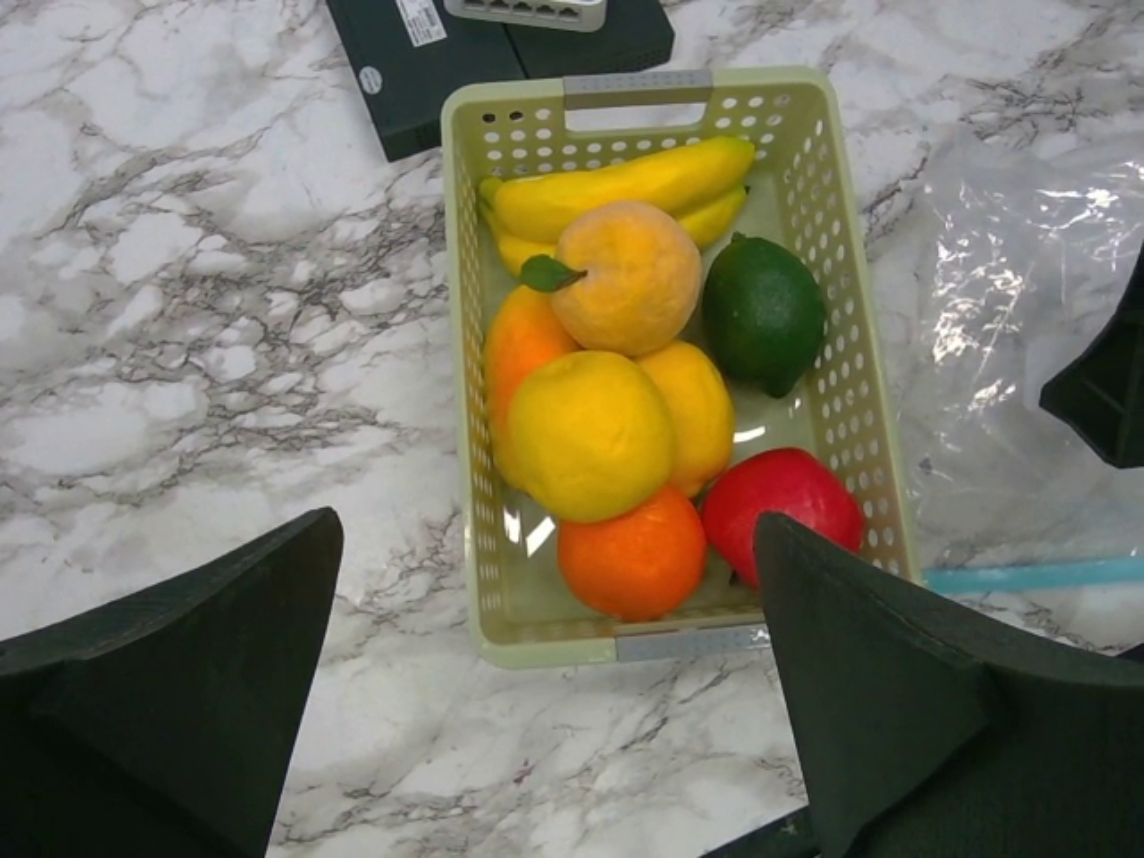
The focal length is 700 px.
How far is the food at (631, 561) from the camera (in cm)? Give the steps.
Real size ≈ 7.0 cm
Endpoints: (567, 584), (702, 538)
Size in pixels = √((702 - 567)² + (584 - 538)²) = 143 px
Depth = focal length · real size / size in pixels = 700 · 7.0 / 143 = 34.3 cm
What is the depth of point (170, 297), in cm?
42.9
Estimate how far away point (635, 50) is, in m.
0.45
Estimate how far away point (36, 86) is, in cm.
45.7
